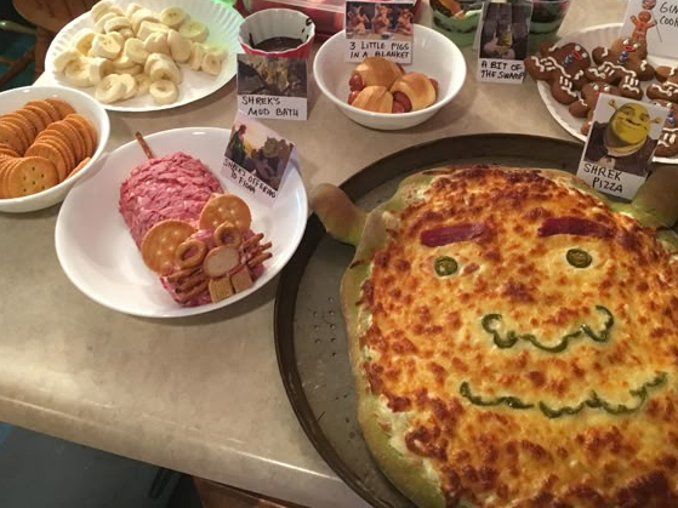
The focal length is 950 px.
Query: 3 centimeters wide hole, the label card on stick at (621, 144) pass or not
Result: no
Query: Whats the length of the label card on stick at (621, 144)
No need to be exact.
Result: 9 centimeters
Query: Compute the depth of the white bowl of crackers at (21, 148) in camera coordinates. No need to be exact.
Result: 89 centimeters
Query: Estimate how far the white bowl of crackers at (21, 148) lies from the white plate at (115, 246) in the physical scene. No need to be exact.
Result: 14 centimeters
Query: How long is the white plate at (115, 246) in actual size? No need to be exact.
Result: 23 centimeters
